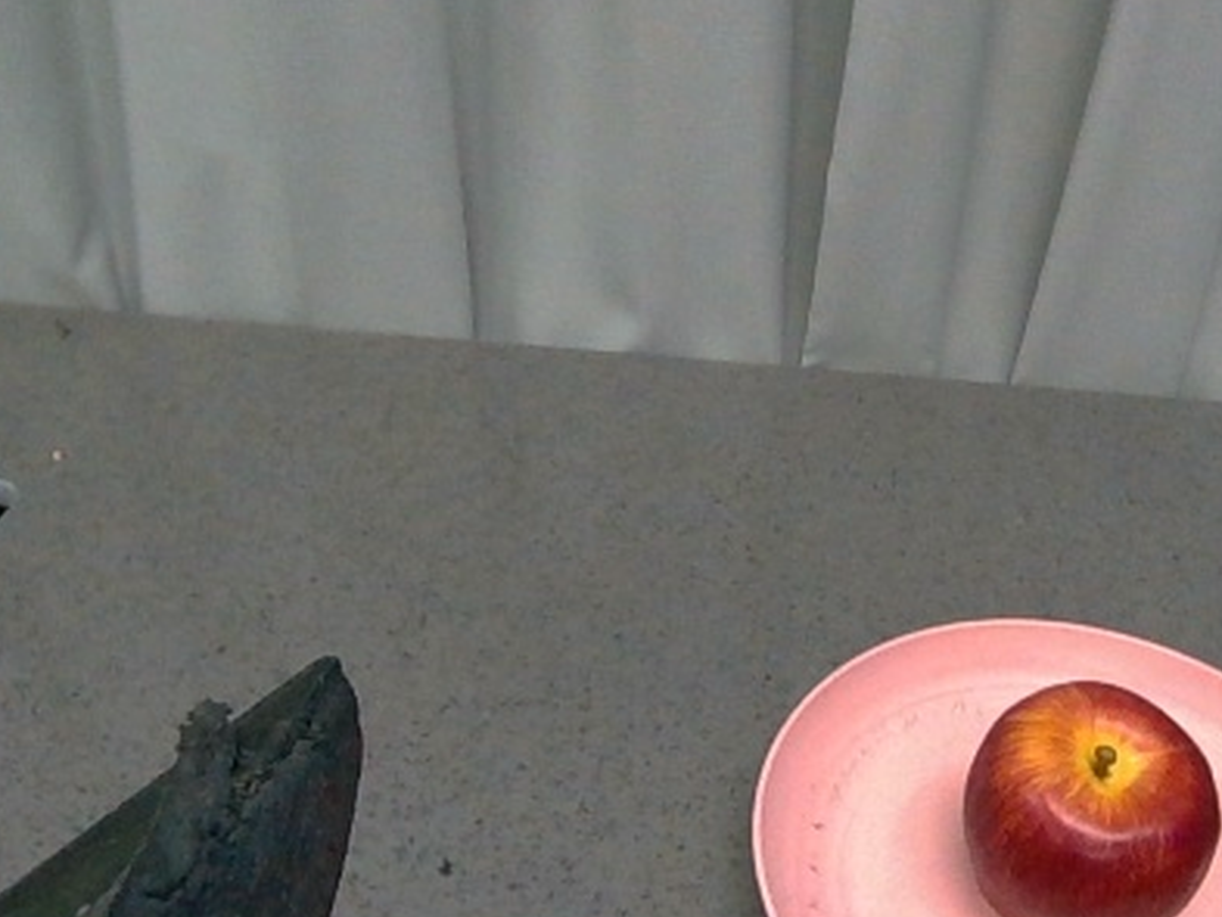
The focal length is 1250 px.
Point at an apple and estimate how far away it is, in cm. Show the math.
Position in the image: (1096, 815)
Endpoints: (973, 759), (1204, 874)
Size in pixels = sqrt((1204 - 973)^2 + (874 - 759)^2) = 258 px
Actual size: about 7.6 cm
Depth = focal length * actual size / size in pixels = 1250 * 7.6 / 258 = 36.8 cm
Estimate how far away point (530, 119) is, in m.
0.690
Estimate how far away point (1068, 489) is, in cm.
65.2
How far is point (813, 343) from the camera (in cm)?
74.1
